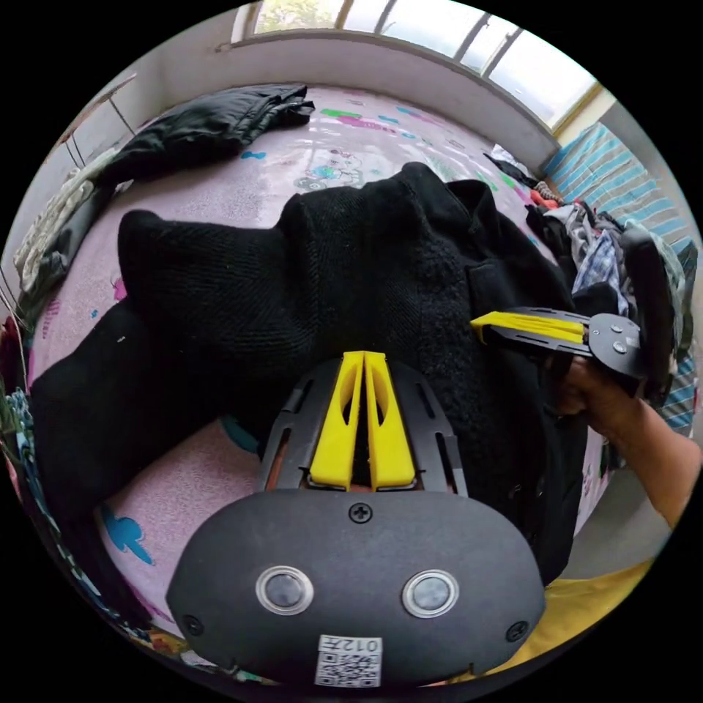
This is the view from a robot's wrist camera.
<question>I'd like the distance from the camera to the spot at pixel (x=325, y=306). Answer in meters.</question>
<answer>I'd say 0.114 meters.</answer>
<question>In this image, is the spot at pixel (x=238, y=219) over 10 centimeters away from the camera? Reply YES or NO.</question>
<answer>YES</answer>
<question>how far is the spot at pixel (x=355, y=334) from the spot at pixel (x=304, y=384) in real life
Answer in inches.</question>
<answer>My estimate is 1.9 inches.</answer>
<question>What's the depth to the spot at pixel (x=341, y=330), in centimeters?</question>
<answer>Close to 12.1 centimeters.</answer>
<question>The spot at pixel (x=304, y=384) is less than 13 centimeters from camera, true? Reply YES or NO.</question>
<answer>YES</answer>
